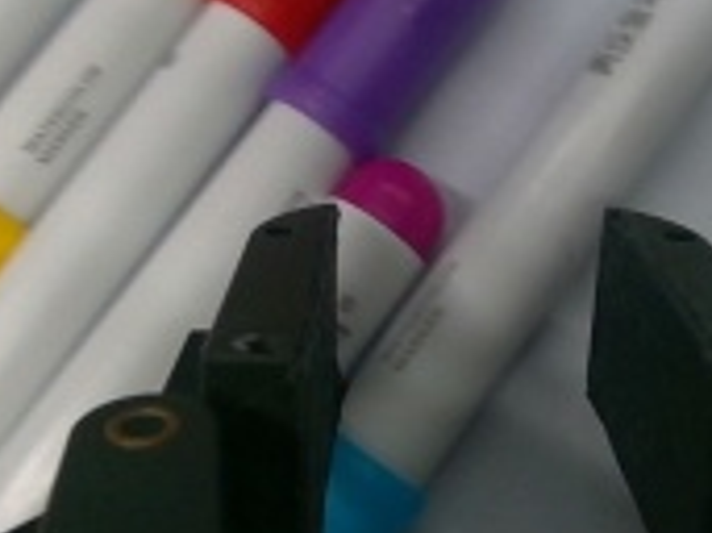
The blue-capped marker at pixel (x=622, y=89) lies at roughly 4.8 in from the camera.
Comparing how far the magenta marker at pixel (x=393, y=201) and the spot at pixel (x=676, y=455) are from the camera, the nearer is the spot at pixel (x=676, y=455).
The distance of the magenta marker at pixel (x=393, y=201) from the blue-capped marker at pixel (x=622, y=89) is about 1.4 in.
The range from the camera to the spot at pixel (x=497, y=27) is 5.3 in.
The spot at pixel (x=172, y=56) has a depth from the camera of 5.0 in.
